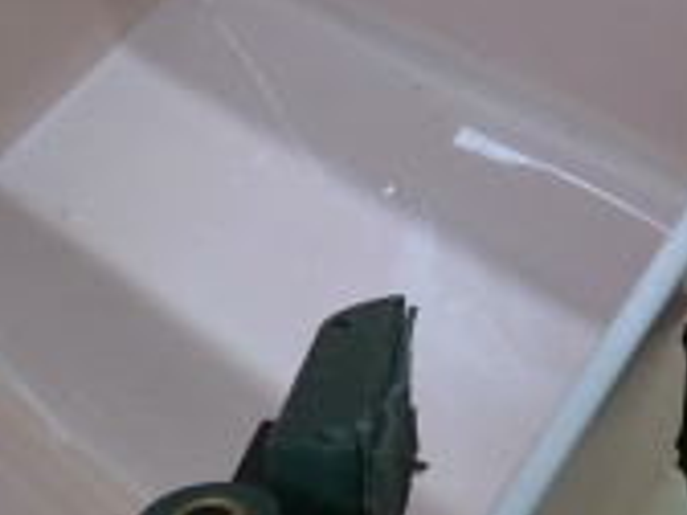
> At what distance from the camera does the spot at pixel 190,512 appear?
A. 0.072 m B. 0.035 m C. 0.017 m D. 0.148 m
A. 0.072 m
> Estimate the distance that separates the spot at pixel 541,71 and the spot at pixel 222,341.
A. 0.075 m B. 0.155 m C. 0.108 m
C. 0.108 m
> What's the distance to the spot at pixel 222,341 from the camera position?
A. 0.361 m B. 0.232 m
B. 0.232 m
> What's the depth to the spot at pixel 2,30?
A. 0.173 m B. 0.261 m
B. 0.261 m
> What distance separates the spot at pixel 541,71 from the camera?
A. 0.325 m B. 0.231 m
B. 0.231 m
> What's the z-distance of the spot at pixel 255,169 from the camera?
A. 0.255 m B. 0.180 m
A. 0.255 m
